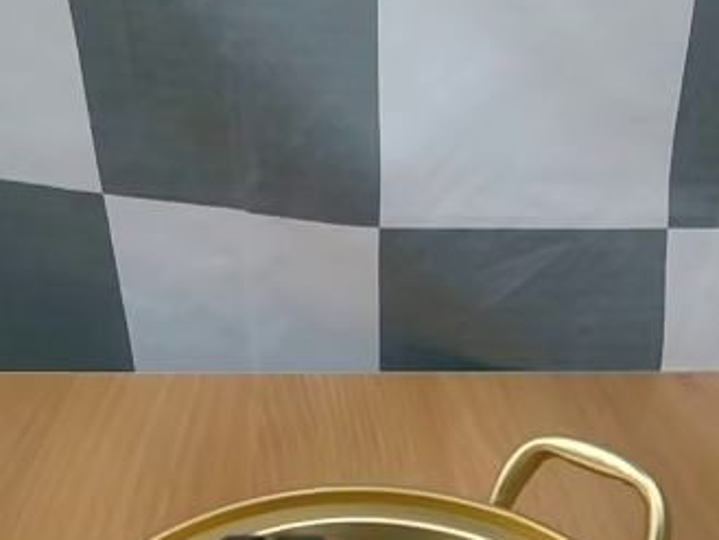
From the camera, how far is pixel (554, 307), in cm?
That's 46.1 centimeters.
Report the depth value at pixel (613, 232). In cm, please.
45.7 centimeters, roughly.
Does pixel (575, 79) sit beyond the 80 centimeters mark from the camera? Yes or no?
no
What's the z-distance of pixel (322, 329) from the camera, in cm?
It's 47.3 centimeters away.
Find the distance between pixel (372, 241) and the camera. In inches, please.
The depth is 17.8 inches.
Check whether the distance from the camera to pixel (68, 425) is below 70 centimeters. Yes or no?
yes
